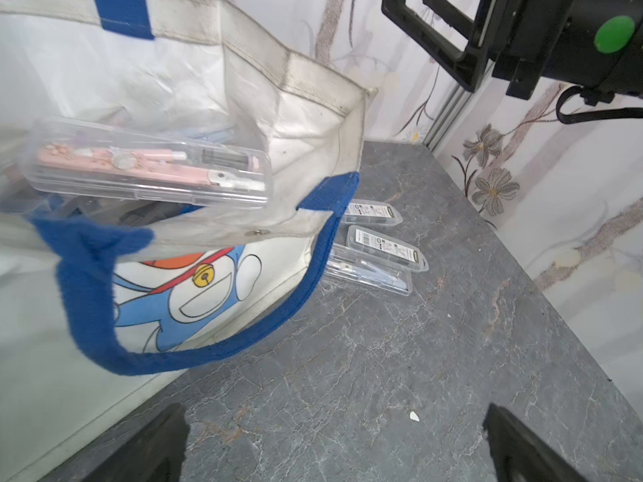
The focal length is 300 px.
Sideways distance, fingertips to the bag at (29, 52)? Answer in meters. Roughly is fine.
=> left: 0.23m
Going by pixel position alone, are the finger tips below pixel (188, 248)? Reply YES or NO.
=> YES
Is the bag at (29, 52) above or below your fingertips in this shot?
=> above
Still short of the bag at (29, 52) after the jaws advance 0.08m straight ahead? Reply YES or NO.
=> YES
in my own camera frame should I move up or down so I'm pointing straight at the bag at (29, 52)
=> up
